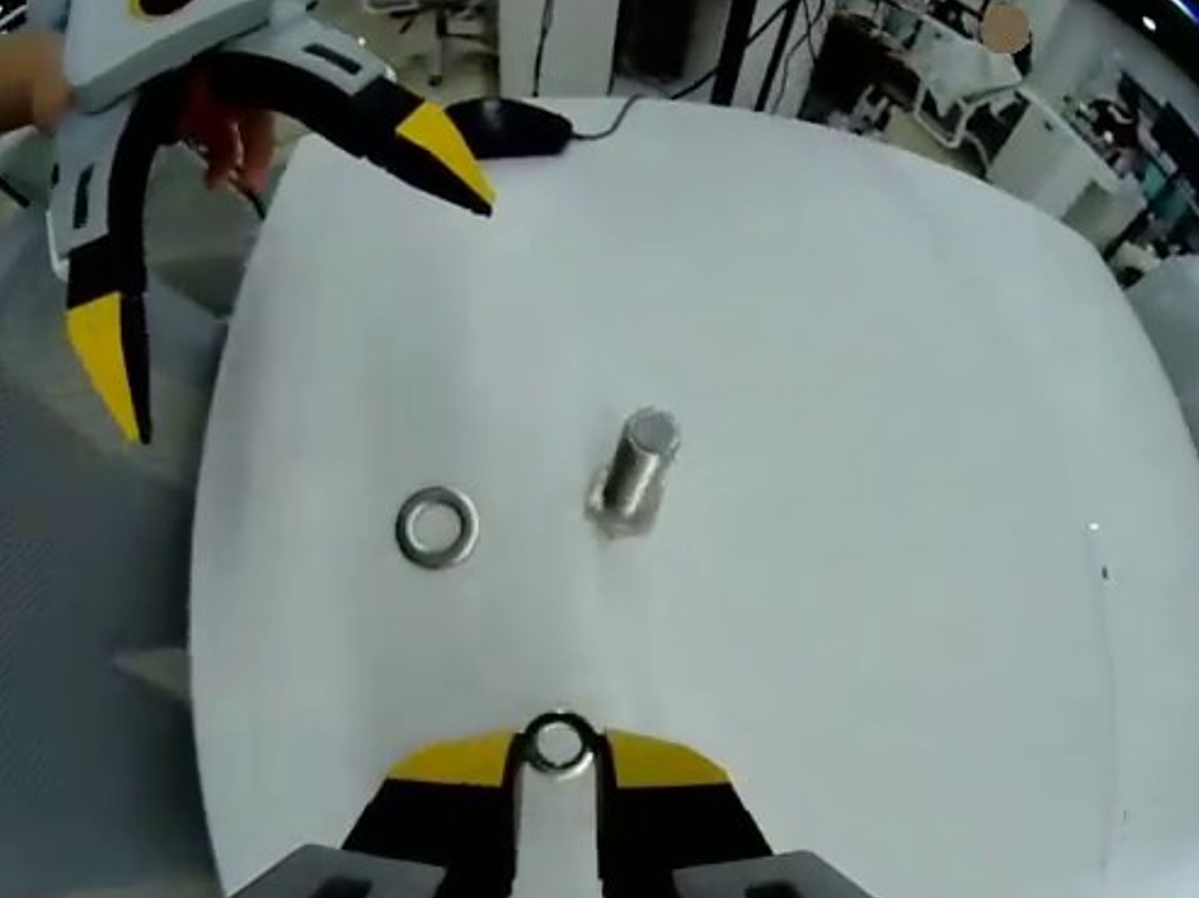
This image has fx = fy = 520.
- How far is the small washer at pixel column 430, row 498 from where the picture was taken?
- 22.1 centimetres
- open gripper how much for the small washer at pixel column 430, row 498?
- 3.5 centimetres
